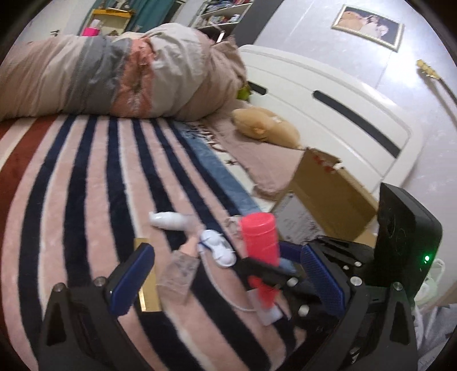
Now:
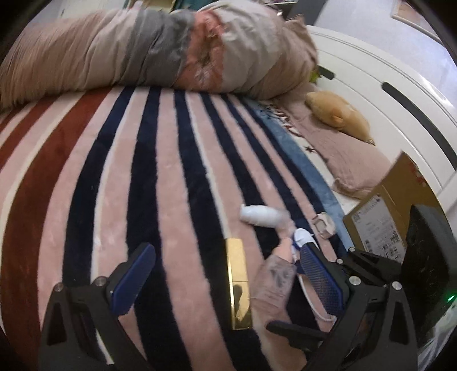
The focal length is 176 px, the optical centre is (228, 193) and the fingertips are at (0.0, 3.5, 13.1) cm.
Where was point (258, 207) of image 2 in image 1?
[165, 214]
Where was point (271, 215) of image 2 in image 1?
[176, 220]
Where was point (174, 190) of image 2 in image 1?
[98, 204]
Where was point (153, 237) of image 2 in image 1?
[82, 240]
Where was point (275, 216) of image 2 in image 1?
[181, 220]
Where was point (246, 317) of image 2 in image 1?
[153, 301]
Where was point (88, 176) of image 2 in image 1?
[36, 194]
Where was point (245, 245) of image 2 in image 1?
[155, 246]
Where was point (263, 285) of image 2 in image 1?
[169, 276]
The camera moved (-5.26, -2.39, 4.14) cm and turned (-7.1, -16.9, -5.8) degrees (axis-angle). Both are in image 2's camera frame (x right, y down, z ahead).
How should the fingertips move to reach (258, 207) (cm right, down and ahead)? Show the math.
Same point in image 1: (165, 214)
Lens distortion: too large to triangulate
Estimated depth: about 20.4 cm
Right of the camera = (x - centre x) * depth / focal length = (258 - 228) * 20.4 / 176 = 3.5 cm
Down from the camera = (y - centre y) * depth / focal length = (207 - 193) * 20.4 / 176 = 1.6 cm
Offset = (right, down, depth) - fingertips = (3.5, 1.6, 20.4) - (0.0, 3.5, 13.1) = (3.5, -1.9, 7.3) cm
Is that point where the fingertips would close? no
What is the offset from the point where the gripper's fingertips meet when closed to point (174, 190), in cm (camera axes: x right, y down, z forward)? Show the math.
Same point in image 1: (98, 204)
Lens distortion: noticeable, but triangulation still works here
Without the rotation = (98, 204) rotated by (7.1, 16.9, 5.8) degrees = (166, 173)
Shift in y = 173 - 190 = -17 px
Pixels from centre = 173 - 193 = -20 px
Depth = (focal length * move down - pixels from centre * move ahead) / shift = (176 * (-2.39) - (-20) * 4.14) / (-17) = (-420.64 - (-82.8)) / (-17) = -337.84 / (-17) = 19.9 cm
Right of the camera: about -6.3 cm
Down from the camera: about -0.3 cm
Offset = (right, down, depth) - fingertips = (-6.3, -0.3, 19.9) - (0.0, 3.5, 13.1) = (-6.3, -3.8, 6.8) cm
Is that point where the fingertips would close? no
